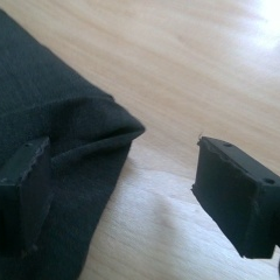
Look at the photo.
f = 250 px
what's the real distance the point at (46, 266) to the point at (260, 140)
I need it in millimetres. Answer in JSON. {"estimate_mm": 144}
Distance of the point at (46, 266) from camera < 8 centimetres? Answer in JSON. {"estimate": false}
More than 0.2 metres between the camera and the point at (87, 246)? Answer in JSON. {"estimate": false}
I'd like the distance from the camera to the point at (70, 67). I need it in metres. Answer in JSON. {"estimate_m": 0.175}
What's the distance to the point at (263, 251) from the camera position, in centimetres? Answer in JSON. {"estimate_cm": 7.8}
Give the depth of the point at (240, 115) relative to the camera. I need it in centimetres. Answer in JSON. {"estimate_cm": 17.9}
